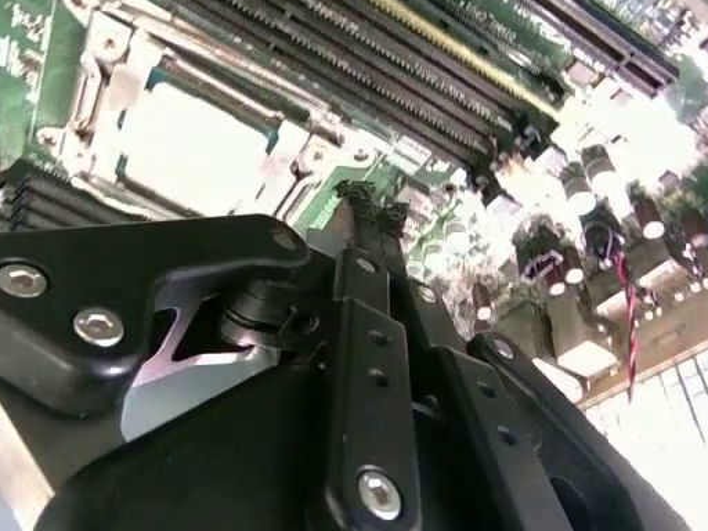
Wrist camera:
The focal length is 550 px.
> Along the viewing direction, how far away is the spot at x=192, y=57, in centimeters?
15.6 cm
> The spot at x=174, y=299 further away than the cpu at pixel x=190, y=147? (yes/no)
no
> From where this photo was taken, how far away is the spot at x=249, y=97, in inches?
6.4 in
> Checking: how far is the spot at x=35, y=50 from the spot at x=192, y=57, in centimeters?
5.2 cm
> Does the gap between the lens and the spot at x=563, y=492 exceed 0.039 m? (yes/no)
yes
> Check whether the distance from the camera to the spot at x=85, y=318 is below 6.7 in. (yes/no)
yes
